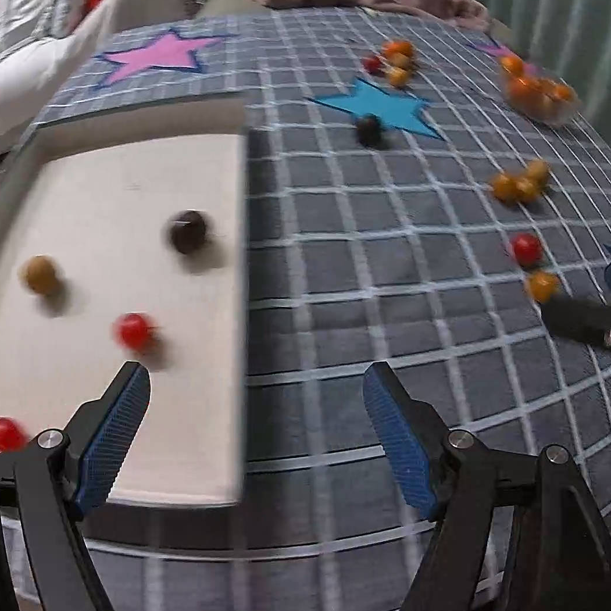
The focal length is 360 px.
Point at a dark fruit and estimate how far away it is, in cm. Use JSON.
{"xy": [188, 231], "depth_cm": 19.9}
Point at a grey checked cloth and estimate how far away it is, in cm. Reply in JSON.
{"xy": [368, 282], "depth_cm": 19.9}
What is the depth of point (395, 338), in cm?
17.8
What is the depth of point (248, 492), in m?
0.14
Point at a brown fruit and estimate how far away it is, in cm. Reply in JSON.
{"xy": [39, 274], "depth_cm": 18.7}
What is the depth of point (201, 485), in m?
0.14
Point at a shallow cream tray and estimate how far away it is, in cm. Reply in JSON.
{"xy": [182, 418], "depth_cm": 16.1}
